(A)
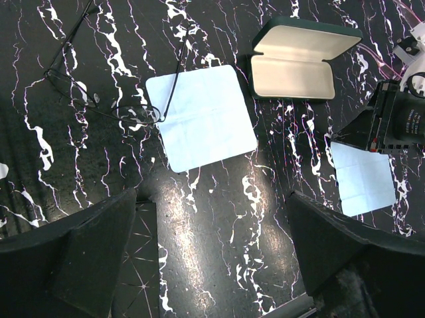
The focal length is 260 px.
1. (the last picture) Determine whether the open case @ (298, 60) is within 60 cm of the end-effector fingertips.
yes
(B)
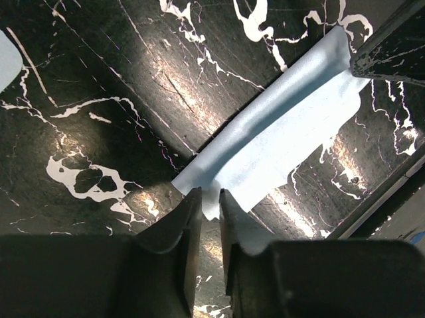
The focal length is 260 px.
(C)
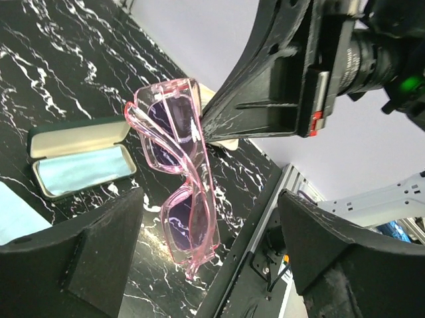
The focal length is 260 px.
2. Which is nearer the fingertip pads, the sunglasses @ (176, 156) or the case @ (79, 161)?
closer: the sunglasses
